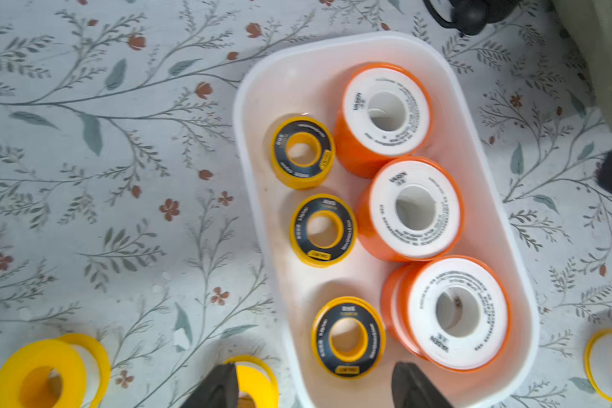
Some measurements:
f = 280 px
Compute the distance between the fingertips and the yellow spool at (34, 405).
22.3 cm

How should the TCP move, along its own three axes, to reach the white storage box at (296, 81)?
2.1 cm left, 8.0 cm up, 17.9 cm forward

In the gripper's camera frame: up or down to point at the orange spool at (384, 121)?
Up

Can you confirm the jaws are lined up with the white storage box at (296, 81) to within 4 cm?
No

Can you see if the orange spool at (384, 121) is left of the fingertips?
No

